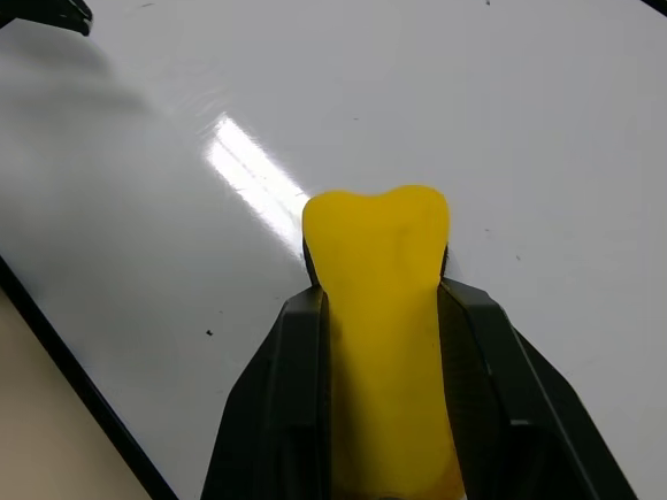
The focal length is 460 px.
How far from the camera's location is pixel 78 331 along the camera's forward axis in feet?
0.41

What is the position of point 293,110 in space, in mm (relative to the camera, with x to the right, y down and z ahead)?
(-12, -43, 142)

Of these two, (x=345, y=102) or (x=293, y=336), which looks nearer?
(x=293, y=336)

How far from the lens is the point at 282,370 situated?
2.69 inches

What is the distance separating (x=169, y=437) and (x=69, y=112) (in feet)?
0.35

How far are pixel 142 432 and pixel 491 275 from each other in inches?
4.03

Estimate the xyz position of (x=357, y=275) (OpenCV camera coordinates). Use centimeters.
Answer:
(0.5, 0.6, 10.0)

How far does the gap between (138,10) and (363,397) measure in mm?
146

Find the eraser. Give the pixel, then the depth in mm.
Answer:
[380,316], 96 mm

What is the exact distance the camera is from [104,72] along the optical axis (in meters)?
0.15

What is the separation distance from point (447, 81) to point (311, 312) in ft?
0.31

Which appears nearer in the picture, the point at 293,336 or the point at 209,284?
the point at 293,336

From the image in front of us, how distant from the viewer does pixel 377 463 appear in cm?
8.7

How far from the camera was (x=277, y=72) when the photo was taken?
0.478ft

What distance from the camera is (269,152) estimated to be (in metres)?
0.14

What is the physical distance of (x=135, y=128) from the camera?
14.3 cm

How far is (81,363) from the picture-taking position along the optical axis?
0.403 feet

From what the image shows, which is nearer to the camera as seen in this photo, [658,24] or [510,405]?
[510,405]
